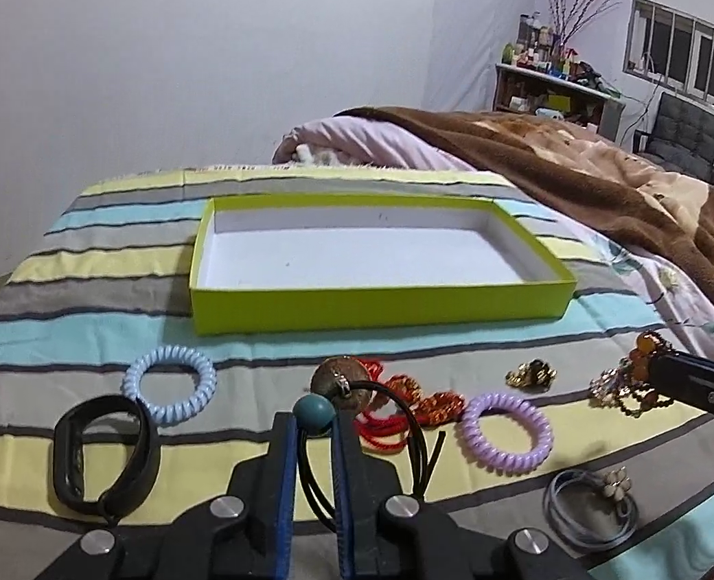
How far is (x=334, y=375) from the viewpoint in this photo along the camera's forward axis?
0.141 m

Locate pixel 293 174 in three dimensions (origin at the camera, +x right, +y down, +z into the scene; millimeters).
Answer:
(-76, -142, 503)

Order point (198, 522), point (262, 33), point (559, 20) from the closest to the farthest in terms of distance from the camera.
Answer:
point (198, 522), point (262, 33), point (559, 20)

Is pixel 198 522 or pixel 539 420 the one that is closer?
pixel 198 522

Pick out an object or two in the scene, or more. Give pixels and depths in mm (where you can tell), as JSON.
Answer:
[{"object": "gold charm", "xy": [531, 375], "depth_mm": 241}, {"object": "black cord necklace", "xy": [314, 414]}, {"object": "grey cord ring", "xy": [590, 502]}, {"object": "blue spiral tie", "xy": [169, 386]}, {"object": "purple spiral tie", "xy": [507, 442]}, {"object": "black wristband", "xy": [104, 465], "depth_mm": 162}]

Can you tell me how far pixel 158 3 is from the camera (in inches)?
37.62

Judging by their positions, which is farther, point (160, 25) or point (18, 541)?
point (160, 25)

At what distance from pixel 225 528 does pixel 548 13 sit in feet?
10.021

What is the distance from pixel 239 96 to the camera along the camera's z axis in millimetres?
1306

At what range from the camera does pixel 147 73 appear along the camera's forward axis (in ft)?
3.464

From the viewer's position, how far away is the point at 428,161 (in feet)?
2.284

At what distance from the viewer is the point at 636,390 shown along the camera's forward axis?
172 millimetres

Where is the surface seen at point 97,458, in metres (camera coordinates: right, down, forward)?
(-0.124, 0.081, 0.164)

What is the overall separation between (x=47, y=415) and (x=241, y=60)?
137.7cm

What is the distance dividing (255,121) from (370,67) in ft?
1.919

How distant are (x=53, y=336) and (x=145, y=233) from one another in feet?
0.510

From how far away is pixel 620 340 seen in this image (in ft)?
0.955

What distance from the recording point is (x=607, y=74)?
6.719ft
